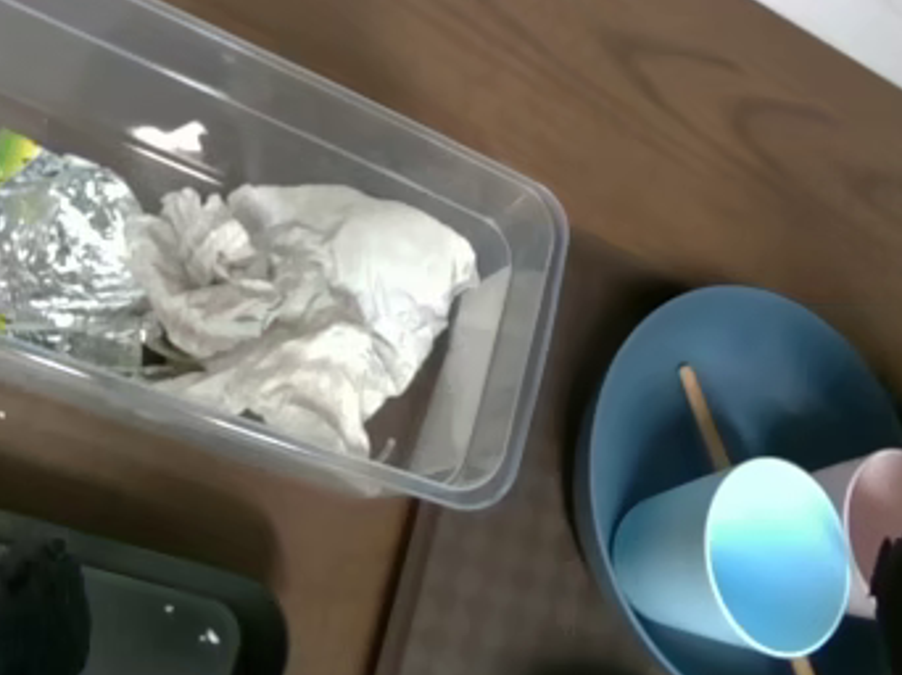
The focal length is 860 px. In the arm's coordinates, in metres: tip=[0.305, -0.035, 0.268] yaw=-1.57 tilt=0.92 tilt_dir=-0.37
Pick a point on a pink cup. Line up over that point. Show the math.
Pink cup: pixel (887, 489)
Spot straight below the gripper: (159, 599)
Error right in the picture ~ 0.296 m
Error up in the picture ~ 0.050 m
Picture right, in the arm's axes = (cos(yaw), sin(yaw)) = (cos(-1.57), sin(-1.57)) = (0.001, -1.000)
Picture up, in the arm's axes = (-sin(yaw), cos(yaw)) = (1.000, 0.001)
Move = error right * picture right + error up * picture up = 0.296 * (0.001, -1.000) + 0.050 * (1.000, 0.001) = (0.050, -0.296) m
Target = tip + move = (0.305, -0.035) + (0.050, -0.296) = (0.355, -0.331) m
Length of the move = sqrt(0.050**2 + (-0.296)**2) = 0.300 m
Lined up already (within 0.02 m)? 0.300 >= 0.02, so no
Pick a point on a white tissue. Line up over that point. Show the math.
White tissue: pixel (301, 278)
Spot straight below the gripper: (159, 599)
Error right in the picture ~ 0.034 m
Error up in the picture ~ 0.125 m
Picture right, in the arm's axes = (cos(yaw), sin(yaw)) = (cos(-1.57), sin(-1.57)) = (0.001, -1.000)
Picture up, in the arm's axes = (-sin(yaw), cos(yaw)) = (1.000, 0.001)
Move = error right * picture right + error up * picture up = 0.034 * (0.001, -1.000) + 0.125 * (1.000, 0.001) = (0.125, -0.034) m
Target = tip + move = (0.305, -0.035) + (0.125, -0.034) = (0.430, -0.069) m
Length of the move = sqrt(0.125**2 + (-0.034)**2) = 0.130 m
Lined up already (within 0.02 m)? 0.130 >= 0.02, so no
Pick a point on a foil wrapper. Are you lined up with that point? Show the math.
Foil wrapper: pixel (56, 286)
Spot straight below the gripper: (159, 599)
Error right in the picture ~ -0.056 m
Error up in the picture ~ 0.110 m
Picture right, in the arm's axes = (cos(yaw), sin(yaw)) = (cos(-1.57), sin(-1.57)) = (0.001, -1.000)
Picture up, in the arm's axes = (-sin(yaw), cos(yaw)) = (1.000, 0.001)
Move = error right * picture right + error up * picture up = -0.056 * (0.001, -1.000) + 0.110 * (1.000, 0.001) = (0.110, 0.056) m
Target = tip + move = (0.305, -0.035) + (0.110, 0.056) = (0.415, 0.021) m
Length of the move = sqrt(0.110**2 + 0.056**2) = 0.123 m
Lined up (within 0.02 m)? 0.123 >= 0.02, so no
